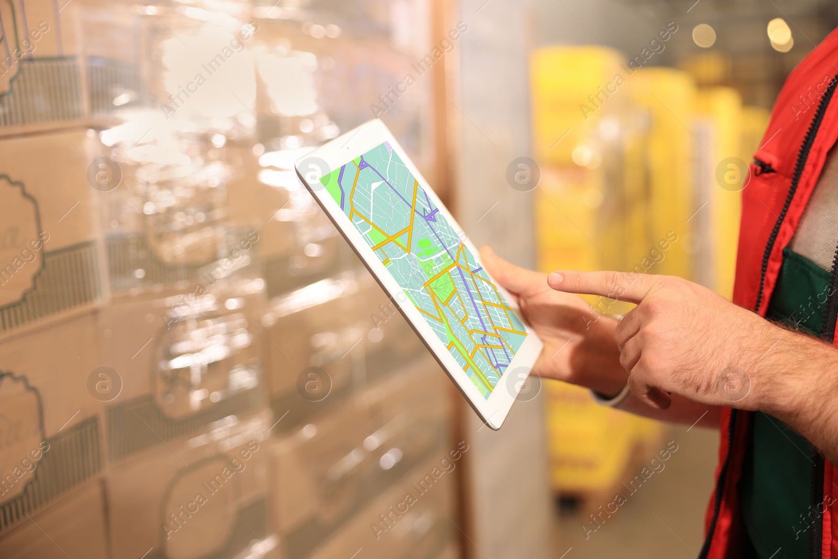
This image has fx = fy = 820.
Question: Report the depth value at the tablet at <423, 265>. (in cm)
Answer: 57 cm

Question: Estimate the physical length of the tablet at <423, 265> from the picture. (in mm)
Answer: 220 mm

